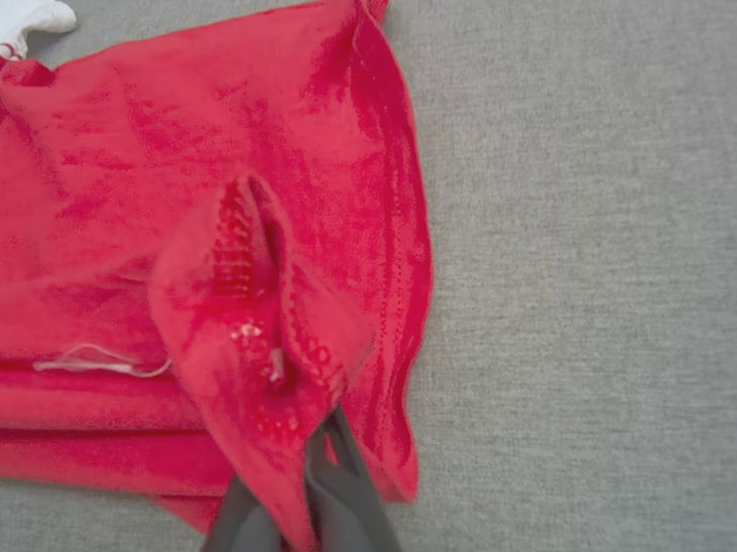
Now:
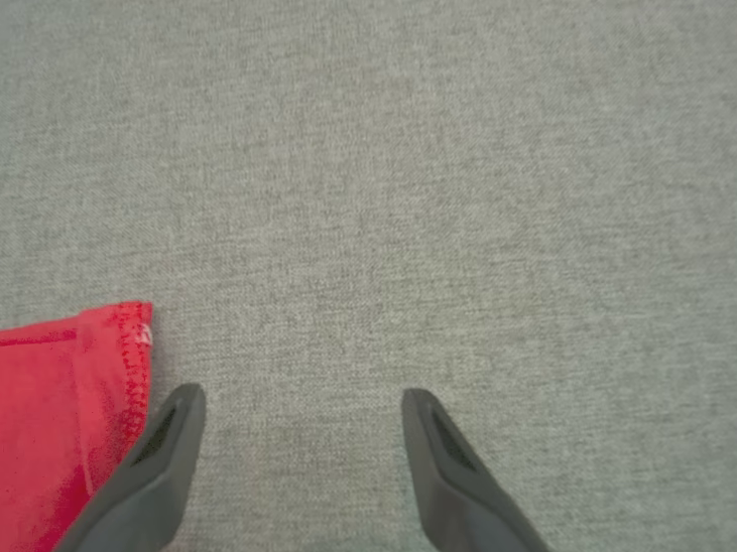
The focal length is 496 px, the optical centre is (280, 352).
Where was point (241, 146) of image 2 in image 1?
[460, 33]
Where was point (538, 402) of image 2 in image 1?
[711, 187]
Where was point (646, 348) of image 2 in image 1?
out of view
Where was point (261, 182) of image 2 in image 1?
[477, 54]
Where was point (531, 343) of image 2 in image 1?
[704, 150]
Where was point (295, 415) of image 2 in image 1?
[508, 195]
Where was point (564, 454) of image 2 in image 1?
[733, 221]
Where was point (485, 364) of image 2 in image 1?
[666, 162]
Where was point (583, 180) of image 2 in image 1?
out of view
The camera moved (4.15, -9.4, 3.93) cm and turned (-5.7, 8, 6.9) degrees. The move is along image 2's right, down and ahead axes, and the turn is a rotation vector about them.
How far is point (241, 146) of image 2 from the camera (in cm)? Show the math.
Match in image 1: (460, 33)
Lens distortion: small
Corrected for the turn = (460, 33) rotated by (5.7, -8, -6.9) degrees = (352, -45)
Shift in y = -45 - 146 = -191 px
Pixels from centre = -45 - 352 = -397 px
Depth = (focal length * move down - pixels from centre * move ahead) / shift = (496 * (-9.4) - (-397) * 3.93) / (-191) = (-4662.4 - (-1560.21)) / (-191) = -3102.19 / (-191) = 16.2 cm
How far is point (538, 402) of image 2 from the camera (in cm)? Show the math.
Match in image 1: (711, 187)
Lens distortion: too large to triangulate
Estimated depth ~ 12.1 cm
